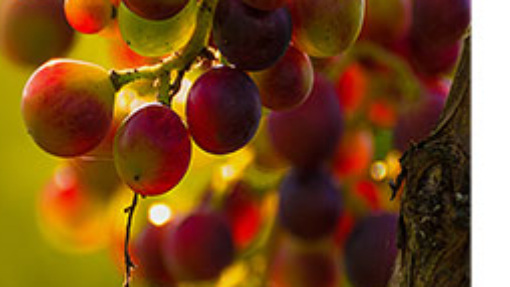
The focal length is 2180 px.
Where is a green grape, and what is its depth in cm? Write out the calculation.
Pixel: (157, 31)
Edges: (121, 35), (193, 27)
Span in the image = √((193 - 121)² + (35 - 27)²) = 72 px
Real span ≈ 1.2 cm
Depth = focal length · real span / span in the image = 2180 · 1.2 / 72 = 36.3 cm
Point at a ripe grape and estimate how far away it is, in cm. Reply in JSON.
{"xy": [328, 9], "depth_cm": 37.5}
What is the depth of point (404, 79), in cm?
44.4
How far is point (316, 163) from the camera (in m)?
0.439
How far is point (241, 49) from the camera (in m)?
0.364
